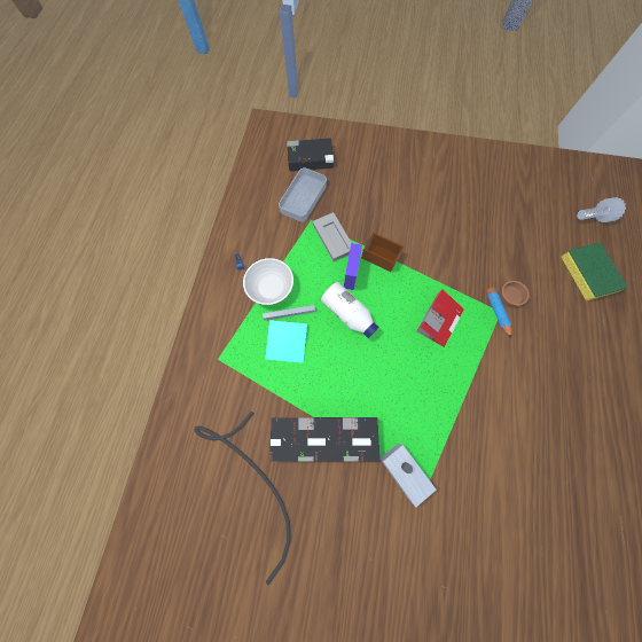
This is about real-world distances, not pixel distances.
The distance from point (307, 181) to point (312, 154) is 6cm.
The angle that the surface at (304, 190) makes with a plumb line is 90 degrees.
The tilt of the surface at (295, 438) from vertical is 90 degrees.
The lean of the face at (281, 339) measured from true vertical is 80 degrees.
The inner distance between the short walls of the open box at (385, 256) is 6cm.
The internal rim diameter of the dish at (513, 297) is 5cm.
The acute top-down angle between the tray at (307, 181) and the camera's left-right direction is 63 degrees.
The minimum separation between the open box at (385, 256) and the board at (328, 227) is 2cm.
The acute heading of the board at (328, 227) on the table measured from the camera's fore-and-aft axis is 23 degrees.
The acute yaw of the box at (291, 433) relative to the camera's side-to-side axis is 0 degrees.
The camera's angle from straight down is 17 degrees.
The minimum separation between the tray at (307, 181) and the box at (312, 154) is 1cm.
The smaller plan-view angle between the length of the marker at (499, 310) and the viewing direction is 11 degrees.
